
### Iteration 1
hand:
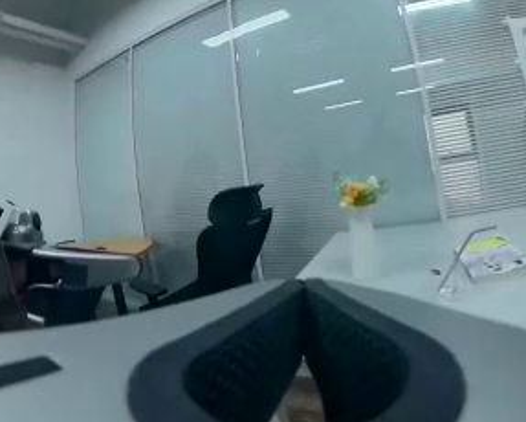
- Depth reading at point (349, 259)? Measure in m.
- Approximately 1.06 metres.
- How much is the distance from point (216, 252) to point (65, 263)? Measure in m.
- I'd say 1.01 metres.
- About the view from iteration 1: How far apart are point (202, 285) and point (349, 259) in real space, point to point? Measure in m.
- Just about 0.69 metres.

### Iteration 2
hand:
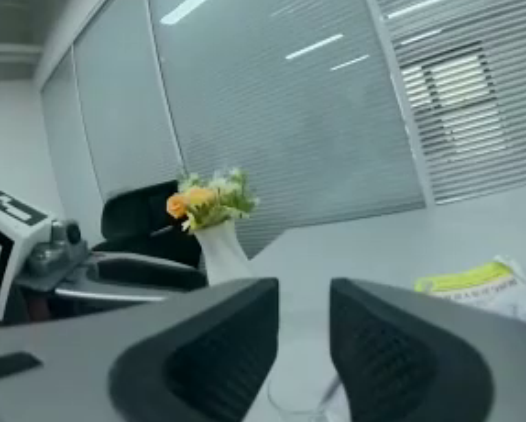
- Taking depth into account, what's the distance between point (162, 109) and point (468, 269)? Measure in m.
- About 1.46 metres apart.
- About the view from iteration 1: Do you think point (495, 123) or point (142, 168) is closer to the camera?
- Point (495, 123) sits closer.
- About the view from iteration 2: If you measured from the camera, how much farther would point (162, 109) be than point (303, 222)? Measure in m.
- Roughly 0.25 metres farther from the camera.
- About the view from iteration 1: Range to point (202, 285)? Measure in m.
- I'd estimate 1.33 metres.
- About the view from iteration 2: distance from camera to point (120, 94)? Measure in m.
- It's about 1.57 metres away.
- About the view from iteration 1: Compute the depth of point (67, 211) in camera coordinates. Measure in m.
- Looks like 2.72 metres.
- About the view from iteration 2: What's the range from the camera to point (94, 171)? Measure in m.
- Depth: 2.04 metres.
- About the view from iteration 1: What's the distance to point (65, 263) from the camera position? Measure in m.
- Maybe 0.23 metres.
